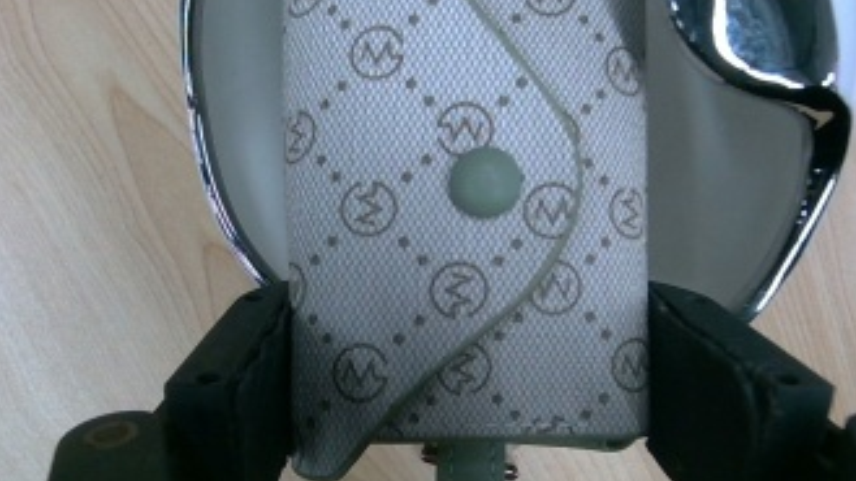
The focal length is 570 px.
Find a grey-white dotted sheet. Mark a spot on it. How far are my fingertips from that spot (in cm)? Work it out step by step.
Where the fingertips would meet: pixel (465, 315), depth ~ 11.2 cm
Grey-white dotted sheet: pixel (469, 328), depth ~ 8.4 cm
Ahead = object depth - fingertip depth = 8.4 - 11.2 = -2.8 cm
Right of the fingertips ~ -0.2 cm
Down from the fingertips ~ 0.0 cm
Distance = sqrt(ahead**2 + right**2 + down**2) = sqrt((-2.8)**2 + (-0.2)**2 + 0.0**2) = 2.8 cm
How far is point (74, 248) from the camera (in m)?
0.185
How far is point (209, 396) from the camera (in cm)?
6.6
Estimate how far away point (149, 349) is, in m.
0.193
